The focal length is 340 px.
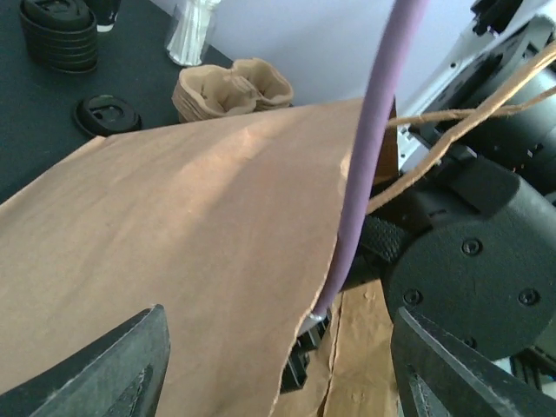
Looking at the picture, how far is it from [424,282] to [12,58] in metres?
0.579

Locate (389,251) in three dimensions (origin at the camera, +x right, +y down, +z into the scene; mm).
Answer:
(42, 15, 130)

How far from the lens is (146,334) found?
8.1 cm

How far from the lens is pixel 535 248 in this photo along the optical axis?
112mm

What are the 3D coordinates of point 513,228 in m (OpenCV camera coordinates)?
(0.078, 0.006, 0.112)

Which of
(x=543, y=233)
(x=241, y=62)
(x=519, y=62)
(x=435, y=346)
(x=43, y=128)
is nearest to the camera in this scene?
(x=435, y=346)

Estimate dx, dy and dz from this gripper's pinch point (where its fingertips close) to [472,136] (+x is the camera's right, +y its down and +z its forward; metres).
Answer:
(0.097, -0.071, 0.075)

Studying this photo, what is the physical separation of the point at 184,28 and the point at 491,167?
23.45 inches

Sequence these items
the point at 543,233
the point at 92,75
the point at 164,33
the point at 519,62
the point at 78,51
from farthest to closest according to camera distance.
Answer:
the point at 164,33
the point at 92,75
the point at 78,51
the point at 519,62
the point at 543,233

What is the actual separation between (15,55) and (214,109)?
10.81 inches

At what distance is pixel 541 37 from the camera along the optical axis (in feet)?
0.561

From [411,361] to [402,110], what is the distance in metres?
0.392

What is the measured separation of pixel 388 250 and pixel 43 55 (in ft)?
1.778

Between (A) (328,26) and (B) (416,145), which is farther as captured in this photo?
(A) (328,26)

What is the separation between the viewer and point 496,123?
0.165 metres

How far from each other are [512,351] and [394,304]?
4.6cm

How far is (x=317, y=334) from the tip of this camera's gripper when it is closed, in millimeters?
122

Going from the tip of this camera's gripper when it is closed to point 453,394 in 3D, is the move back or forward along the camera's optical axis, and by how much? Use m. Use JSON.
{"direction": "back", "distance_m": 0.033}

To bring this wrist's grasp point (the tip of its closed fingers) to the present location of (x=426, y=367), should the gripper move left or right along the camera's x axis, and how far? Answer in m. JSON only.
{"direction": "right", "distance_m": 0.032}

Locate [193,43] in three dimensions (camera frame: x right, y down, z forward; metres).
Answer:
(-0.154, -0.301, 0.607)

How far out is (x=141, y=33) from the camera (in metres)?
0.622

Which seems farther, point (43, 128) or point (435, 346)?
point (43, 128)

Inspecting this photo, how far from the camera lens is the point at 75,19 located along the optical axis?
44.2 centimetres

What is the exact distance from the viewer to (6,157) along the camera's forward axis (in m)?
0.380

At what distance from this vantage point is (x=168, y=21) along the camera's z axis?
2.258 ft

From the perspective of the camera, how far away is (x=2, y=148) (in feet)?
1.255

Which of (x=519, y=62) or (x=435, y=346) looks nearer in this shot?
(x=435, y=346)
